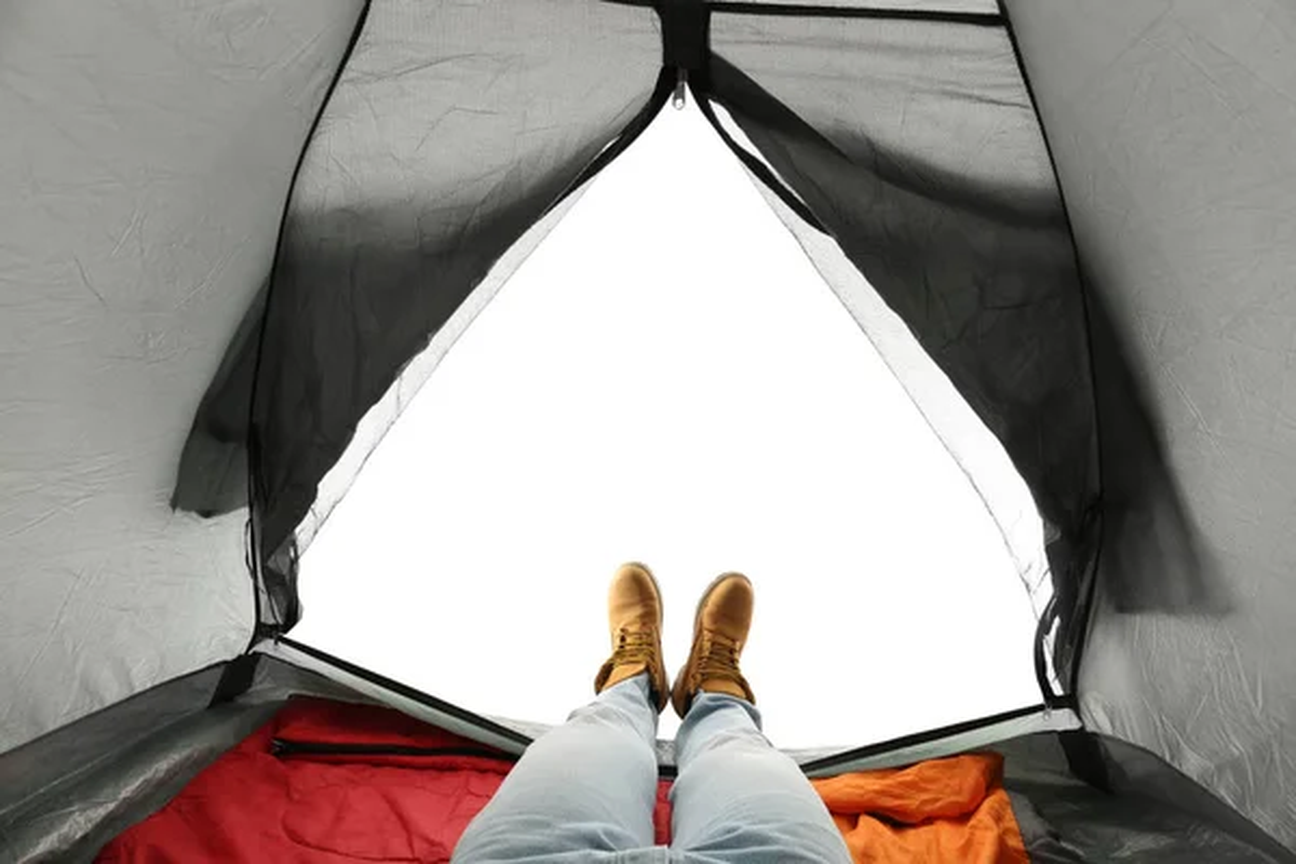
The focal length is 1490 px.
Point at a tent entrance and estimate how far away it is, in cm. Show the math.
Location: (681, 480)
Endpoints: (344, 461), (1037, 545)
Span in the image = √((1037 − 344)² + (545 − 461)²) = 698 px
Physical span ≈ 116.8 cm
Depth = focal length × physical span ÷ span in the image = 1490 × 116.8 ÷ 698 = 249.3 cm
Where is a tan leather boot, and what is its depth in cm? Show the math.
Location: (633, 631)
Endpoints: (631, 564), (659, 711)
Span in the image = √((659 − 631)² + (711 − 564)²) = 150 px
Physical span ≈ 23.8 cm
Depth = focal length × physical span ÷ span in the image = 1490 × 23.8 ÷ 150 = 236.4 cm
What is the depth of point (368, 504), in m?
2.443
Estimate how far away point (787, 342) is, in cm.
251.5
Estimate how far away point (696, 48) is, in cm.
207.8
